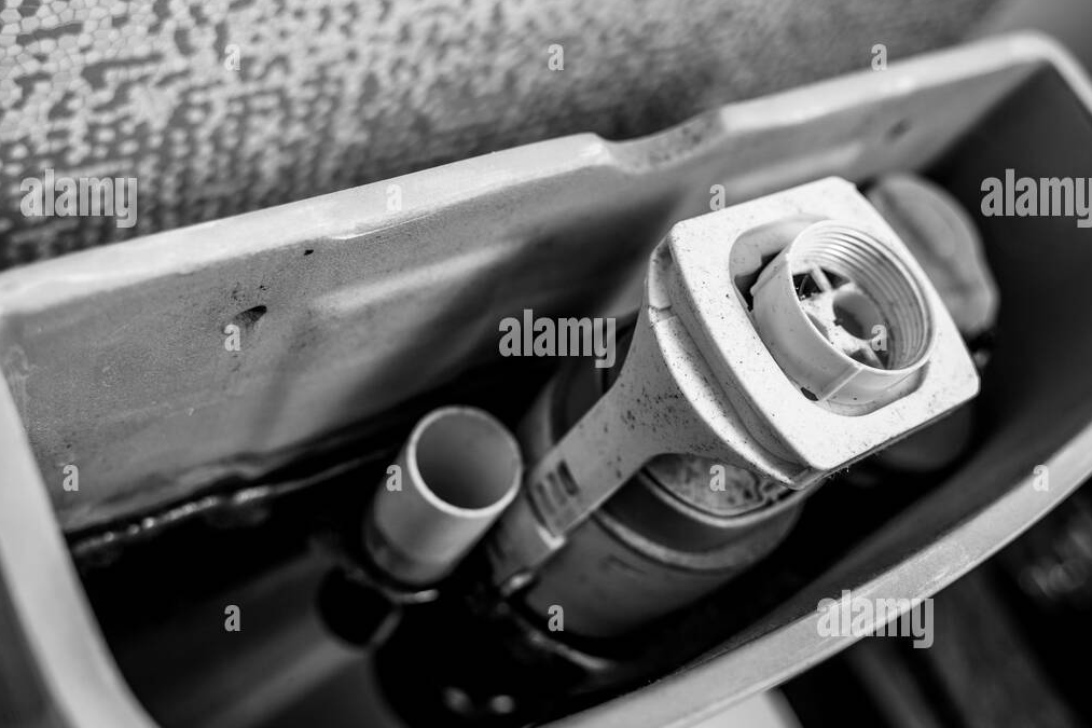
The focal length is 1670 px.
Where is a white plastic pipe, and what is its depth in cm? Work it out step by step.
Pixel: (443, 494)
Opposite edges: (389, 574), (493, 417)
Span in pixels = sqrt((493 - 389)^2 + (574 - 417)^2) = 188 px
True span: about 4.5 cm
Depth = focal length * true span / span in pixels = 1670 * 4.5 / 188 = 40.0 cm
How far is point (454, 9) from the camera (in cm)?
39.0
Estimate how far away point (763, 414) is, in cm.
34.2
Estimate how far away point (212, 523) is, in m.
0.416
